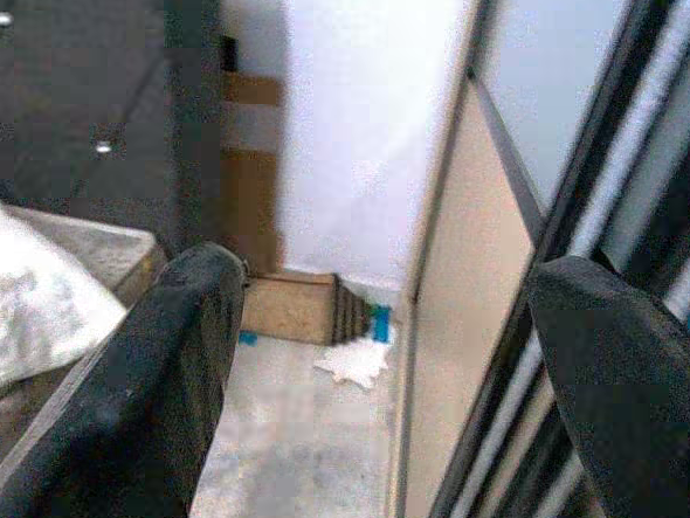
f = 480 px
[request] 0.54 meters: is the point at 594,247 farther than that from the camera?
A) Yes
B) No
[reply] B
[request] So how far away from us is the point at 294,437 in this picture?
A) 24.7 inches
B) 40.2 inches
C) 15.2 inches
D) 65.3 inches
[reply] B
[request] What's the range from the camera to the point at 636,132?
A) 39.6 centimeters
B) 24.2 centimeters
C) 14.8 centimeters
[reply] B
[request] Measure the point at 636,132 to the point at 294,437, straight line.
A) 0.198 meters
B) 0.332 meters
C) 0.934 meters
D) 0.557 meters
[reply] C
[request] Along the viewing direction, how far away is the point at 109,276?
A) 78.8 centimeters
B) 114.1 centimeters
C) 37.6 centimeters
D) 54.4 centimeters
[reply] A
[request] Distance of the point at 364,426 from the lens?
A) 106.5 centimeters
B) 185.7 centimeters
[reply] A
